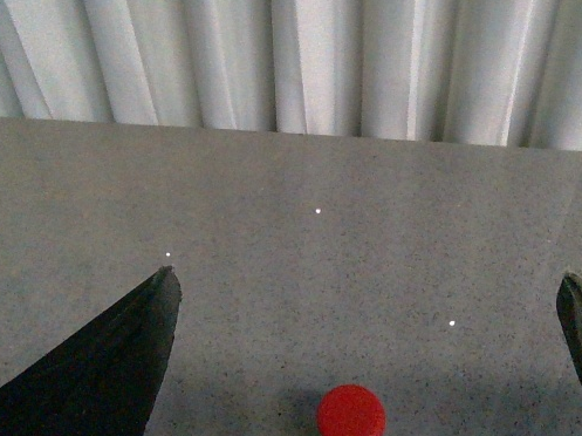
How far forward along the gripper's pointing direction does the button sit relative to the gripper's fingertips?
Looks like 7.7 cm.
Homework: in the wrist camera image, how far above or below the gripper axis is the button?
Jog 16.4 cm down.
